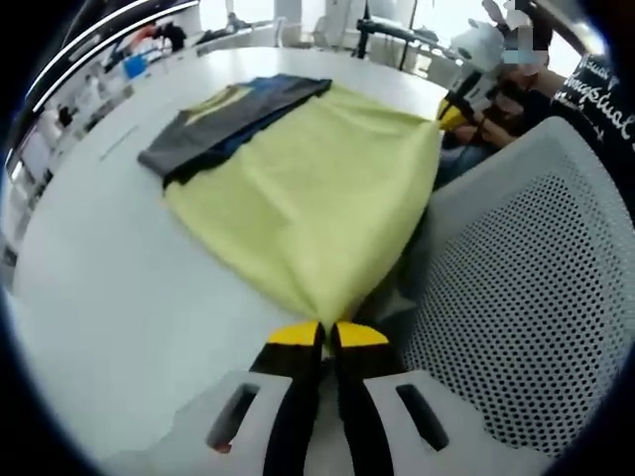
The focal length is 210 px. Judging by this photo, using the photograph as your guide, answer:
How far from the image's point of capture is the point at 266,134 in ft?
0.77

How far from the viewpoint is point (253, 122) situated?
0.24 meters

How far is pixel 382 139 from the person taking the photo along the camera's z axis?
0.23 meters

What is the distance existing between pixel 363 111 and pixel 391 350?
297 millimetres

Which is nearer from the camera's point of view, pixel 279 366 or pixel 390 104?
pixel 279 366

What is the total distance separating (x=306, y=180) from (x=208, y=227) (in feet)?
0.32

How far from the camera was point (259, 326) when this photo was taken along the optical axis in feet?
0.42

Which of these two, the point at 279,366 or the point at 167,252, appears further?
the point at 167,252

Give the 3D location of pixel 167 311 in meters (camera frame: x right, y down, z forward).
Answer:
(-0.126, 0.061, 0.124)

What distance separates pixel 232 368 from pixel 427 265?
17.8cm

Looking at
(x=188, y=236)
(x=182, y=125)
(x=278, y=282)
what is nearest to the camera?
(x=278, y=282)

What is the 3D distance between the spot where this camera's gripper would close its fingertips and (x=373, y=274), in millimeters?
43

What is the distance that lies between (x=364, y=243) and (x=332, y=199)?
54 mm

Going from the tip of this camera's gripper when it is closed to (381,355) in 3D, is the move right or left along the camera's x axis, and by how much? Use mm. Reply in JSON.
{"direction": "right", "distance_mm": 26}

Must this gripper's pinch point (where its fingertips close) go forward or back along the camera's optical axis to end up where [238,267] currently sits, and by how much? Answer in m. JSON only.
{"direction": "forward", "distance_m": 0.021}

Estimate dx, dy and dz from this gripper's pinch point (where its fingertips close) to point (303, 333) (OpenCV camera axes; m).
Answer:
(-0.008, -0.002, -0.030)

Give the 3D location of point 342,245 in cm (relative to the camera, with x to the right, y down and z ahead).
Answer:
(1.2, 0.8, 14.6)

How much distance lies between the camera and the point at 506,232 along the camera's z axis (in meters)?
0.10

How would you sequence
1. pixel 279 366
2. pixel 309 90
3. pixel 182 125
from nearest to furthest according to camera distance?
pixel 279 366, pixel 182 125, pixel 309 90

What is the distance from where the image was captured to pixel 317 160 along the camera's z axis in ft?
0.69

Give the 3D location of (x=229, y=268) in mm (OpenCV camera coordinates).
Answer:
(-73, 26, 148)

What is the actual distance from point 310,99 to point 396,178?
208 millimetres

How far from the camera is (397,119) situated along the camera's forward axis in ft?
0.84

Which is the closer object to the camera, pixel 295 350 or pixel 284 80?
pixel 295 350

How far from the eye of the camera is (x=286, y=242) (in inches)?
6.05

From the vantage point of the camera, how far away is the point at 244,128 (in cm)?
23.8

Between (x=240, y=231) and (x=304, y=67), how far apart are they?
1.540ft
